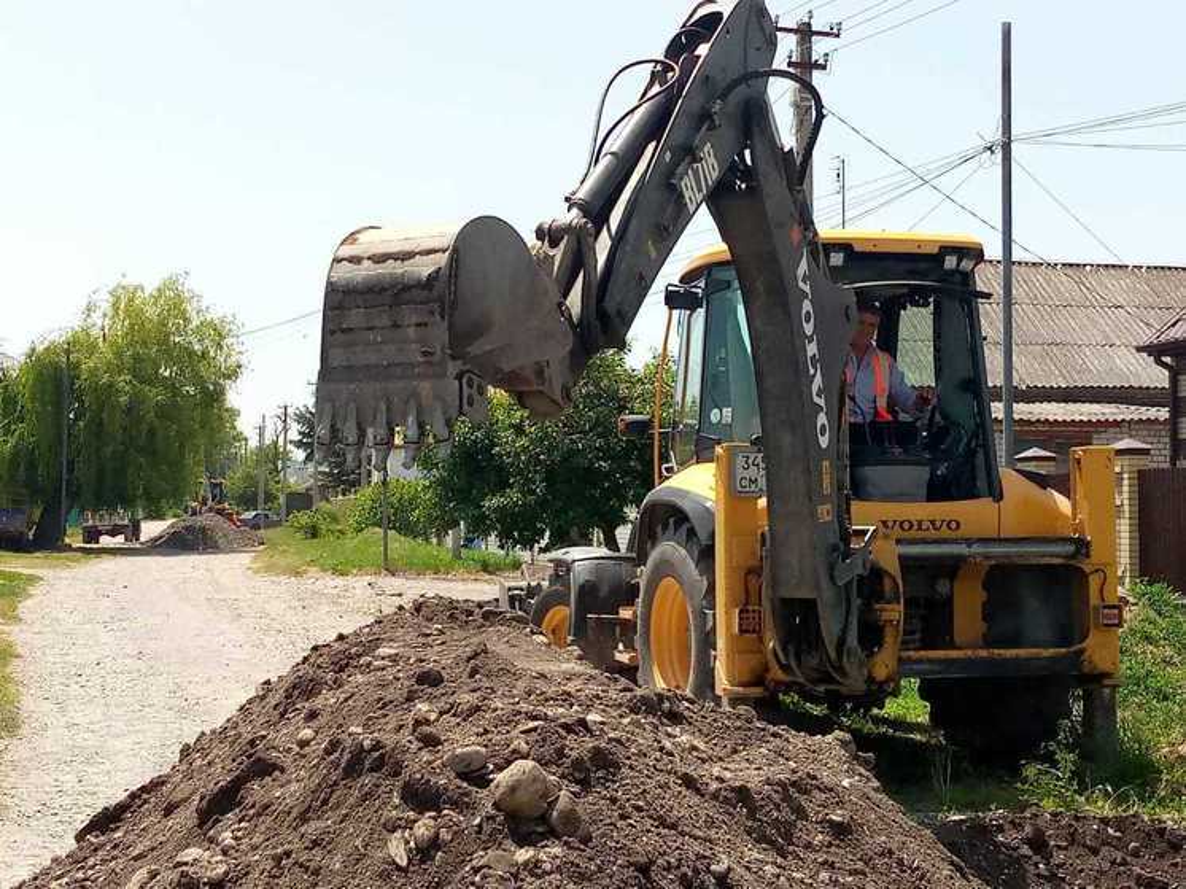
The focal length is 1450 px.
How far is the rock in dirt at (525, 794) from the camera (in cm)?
418.0
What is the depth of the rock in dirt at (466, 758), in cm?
440.6
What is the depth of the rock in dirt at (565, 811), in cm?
415.2
